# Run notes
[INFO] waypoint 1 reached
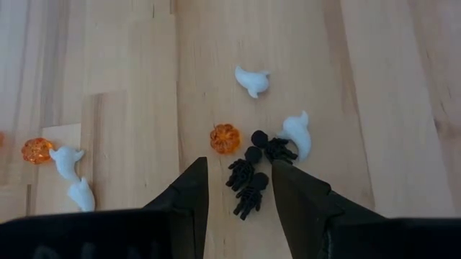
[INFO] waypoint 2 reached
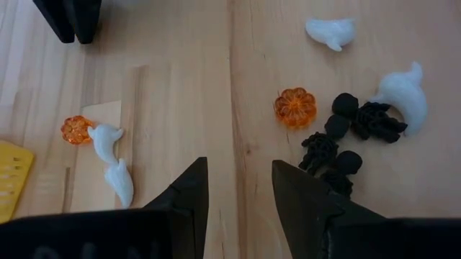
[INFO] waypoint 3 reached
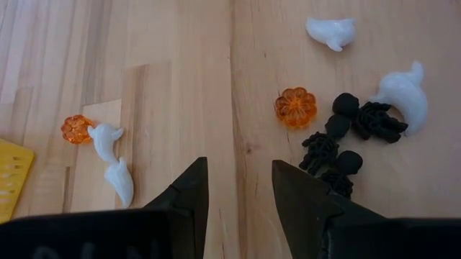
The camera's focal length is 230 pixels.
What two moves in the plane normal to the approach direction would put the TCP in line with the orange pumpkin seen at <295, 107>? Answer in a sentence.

Aligning the claw with the orange pumpkin seen at <295, 107> in the end effector's frame takes 2.5 cm to the right and 2.4 cm up.

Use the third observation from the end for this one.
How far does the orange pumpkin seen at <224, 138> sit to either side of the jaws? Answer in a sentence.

Laterally, the orange pumpkin seen at <224, 138> lies away from the gripper tips by 1.6 cm to the left.

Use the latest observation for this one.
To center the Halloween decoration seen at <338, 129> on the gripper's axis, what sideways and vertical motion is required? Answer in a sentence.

The end effector points straight at the Halloween decoration seen at <338, 129> after shifting 4.5 cm to the right and 1.5 cm up.

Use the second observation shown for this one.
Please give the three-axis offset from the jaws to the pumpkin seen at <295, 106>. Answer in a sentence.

Expressed in the hand's own frame, the displacement to the pumpkin seen at <295, 106> is 2.5 cm to the right, 2.4 cm up and 3.1 cm forward.

